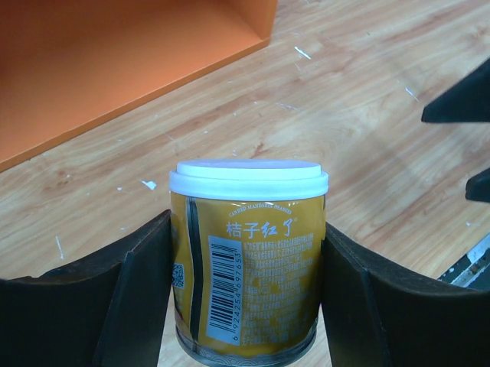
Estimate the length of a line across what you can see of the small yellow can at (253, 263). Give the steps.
Physical span ≈ 5.6 cm
Endpoints: (174, 263), (321, 263)
Span in the image = 321 − 174 = 147 px
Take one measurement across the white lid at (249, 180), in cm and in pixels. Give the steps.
Physical span ≈ 5.8 cm
Endpoints: (170, 180), (328, 180)
Span in the image = 328 − 170 = 158 px
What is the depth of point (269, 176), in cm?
9.8
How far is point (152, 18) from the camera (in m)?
0.361
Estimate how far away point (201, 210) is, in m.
0.100
